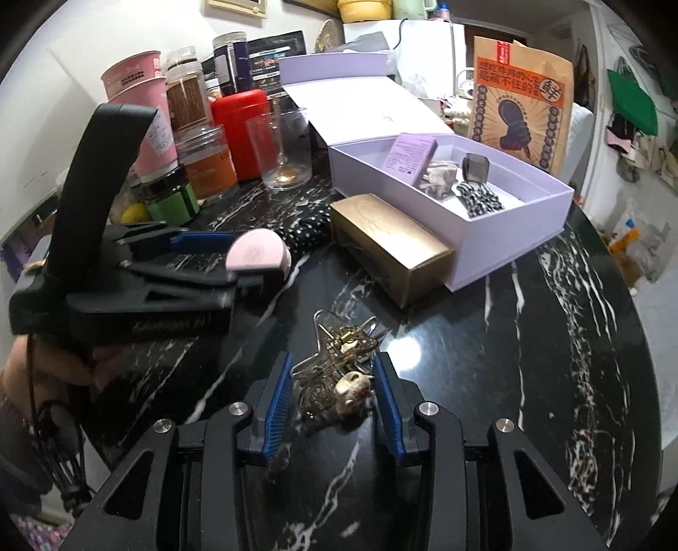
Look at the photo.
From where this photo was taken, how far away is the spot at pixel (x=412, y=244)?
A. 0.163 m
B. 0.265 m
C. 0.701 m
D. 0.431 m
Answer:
A.
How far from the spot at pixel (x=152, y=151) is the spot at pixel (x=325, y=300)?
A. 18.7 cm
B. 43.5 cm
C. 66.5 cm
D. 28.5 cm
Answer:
D.
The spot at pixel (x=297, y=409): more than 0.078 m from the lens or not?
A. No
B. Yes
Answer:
B.
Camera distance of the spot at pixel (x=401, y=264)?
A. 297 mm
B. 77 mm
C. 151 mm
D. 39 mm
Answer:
C.
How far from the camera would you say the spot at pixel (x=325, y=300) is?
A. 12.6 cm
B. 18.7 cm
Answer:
B.
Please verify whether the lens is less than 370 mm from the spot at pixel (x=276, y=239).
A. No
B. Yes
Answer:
B.
